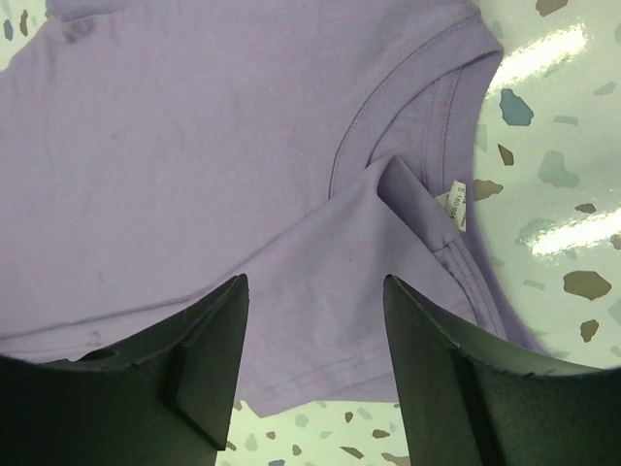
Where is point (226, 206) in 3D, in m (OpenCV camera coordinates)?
(-0.066, -0.024, 0.275)

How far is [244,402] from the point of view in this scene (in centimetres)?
32.0

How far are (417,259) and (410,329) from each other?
130 millimetres

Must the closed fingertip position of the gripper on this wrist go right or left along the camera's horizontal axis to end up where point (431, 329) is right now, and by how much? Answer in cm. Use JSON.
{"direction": "right", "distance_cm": 2.8}

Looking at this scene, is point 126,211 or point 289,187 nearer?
point 289,187

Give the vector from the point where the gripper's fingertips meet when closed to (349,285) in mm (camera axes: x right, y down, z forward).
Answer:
(22, 13, 104)

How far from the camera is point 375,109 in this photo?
8.59 inches

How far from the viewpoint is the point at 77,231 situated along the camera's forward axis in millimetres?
348

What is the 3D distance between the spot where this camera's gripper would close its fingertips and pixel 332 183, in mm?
105

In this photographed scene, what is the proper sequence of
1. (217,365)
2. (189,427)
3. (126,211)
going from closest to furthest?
(189,427) < (217,365) < (126,211)

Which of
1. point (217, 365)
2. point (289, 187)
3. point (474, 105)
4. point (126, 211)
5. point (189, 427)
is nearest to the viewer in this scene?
point (189, 427)

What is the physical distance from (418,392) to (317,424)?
225mm

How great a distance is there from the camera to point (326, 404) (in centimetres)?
28.7

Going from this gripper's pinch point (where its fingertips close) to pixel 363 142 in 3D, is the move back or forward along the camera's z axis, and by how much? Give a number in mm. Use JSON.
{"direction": "forward", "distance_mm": 76}

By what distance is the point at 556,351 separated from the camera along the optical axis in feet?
0.701

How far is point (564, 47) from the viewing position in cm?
17.8

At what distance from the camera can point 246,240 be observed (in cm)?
27.6

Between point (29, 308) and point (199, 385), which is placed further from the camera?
point (29, 308)

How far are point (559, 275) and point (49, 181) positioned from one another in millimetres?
409

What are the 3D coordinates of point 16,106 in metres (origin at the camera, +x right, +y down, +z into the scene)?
(-0.271, -0.119, 0.338)

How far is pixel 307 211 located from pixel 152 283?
0.539 feet

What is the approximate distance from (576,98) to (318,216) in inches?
5.92

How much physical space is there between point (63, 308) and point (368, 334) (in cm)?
32.3

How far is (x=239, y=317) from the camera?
132mm

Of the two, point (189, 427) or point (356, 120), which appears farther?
point (356, 120)

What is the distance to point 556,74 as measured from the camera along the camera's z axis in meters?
0.182

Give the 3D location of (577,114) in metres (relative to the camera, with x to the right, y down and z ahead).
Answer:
(0.125, -0.060, 0.182)
